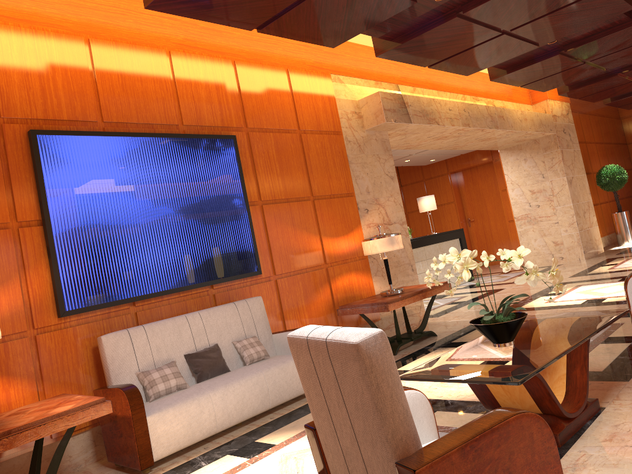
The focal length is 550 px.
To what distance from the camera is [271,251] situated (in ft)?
18.9

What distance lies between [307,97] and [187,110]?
1.77 metres

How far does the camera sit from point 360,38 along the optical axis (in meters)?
7.76

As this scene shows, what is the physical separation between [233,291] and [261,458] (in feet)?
6.61

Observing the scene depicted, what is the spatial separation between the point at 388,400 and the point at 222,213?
3896 mm

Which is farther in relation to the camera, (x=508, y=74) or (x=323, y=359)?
(x=508, y=74)

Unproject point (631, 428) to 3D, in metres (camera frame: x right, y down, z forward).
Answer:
(1.67, 1.13, 2.89)

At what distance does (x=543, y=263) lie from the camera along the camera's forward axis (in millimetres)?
12049

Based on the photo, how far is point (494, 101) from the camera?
10567mm

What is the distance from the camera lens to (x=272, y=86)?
624cm

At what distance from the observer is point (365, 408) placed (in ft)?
5.55

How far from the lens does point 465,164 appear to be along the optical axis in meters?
14.6

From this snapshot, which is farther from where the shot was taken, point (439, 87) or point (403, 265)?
point (439, 87)

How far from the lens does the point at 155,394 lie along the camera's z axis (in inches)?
159

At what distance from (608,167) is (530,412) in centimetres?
1298

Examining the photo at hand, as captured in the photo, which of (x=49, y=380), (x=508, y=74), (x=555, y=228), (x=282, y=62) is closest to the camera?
(x=49, y=380)

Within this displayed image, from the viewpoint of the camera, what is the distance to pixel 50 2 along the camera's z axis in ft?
15.0

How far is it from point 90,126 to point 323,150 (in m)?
2.87

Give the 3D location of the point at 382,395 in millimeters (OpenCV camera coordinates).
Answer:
(200, 544, 1645)

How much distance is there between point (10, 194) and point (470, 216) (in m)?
12.7

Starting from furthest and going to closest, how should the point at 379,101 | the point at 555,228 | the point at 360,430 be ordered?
the point at 555,228, the point at 379,101, the point at 360,430

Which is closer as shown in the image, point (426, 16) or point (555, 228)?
point (426, 16)

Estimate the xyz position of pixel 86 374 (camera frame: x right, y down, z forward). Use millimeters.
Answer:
(-1762, 1220, 4191)
